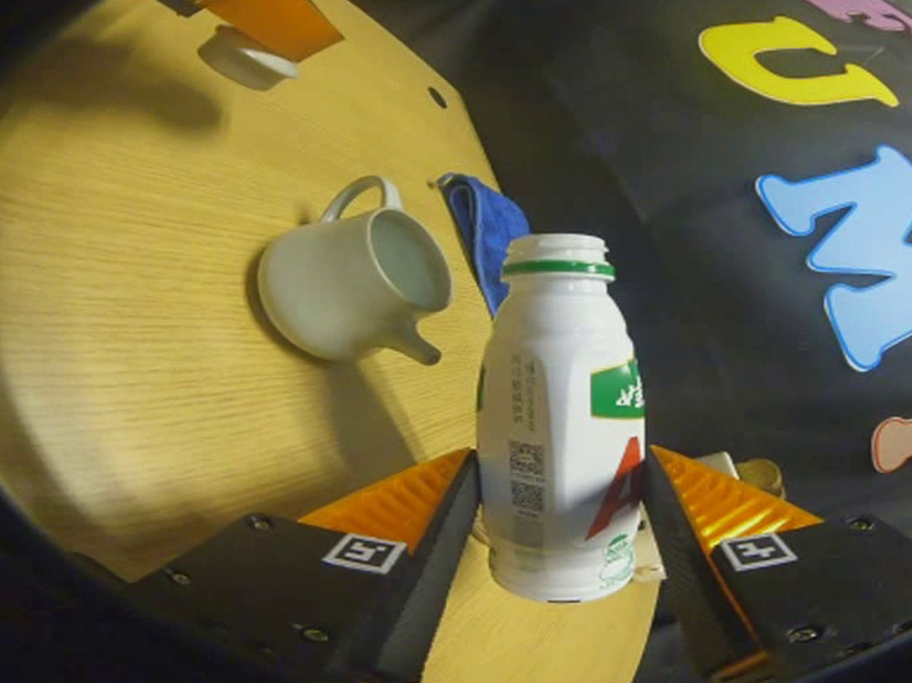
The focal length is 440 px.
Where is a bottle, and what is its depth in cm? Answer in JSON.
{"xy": [564, 449], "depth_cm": 12.2}
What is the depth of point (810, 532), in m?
0.07
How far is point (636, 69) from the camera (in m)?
0.64
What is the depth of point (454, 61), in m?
0.69
